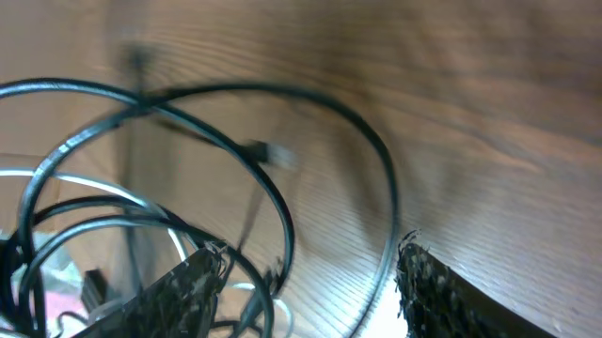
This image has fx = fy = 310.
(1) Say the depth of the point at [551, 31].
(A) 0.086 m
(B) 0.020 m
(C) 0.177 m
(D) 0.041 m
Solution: (C) 0.177 m
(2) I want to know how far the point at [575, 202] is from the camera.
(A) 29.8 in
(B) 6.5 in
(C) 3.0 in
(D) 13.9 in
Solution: (B) 6.5 in
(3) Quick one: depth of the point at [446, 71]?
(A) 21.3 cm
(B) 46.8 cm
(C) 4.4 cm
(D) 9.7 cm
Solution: (A) 21.3 cm
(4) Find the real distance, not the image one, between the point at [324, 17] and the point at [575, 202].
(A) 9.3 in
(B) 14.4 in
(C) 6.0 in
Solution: (A) 9.3 in
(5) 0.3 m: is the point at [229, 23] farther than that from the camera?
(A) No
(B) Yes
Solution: (B) Yes
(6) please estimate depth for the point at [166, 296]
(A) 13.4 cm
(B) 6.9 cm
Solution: (B) 6.9 cm
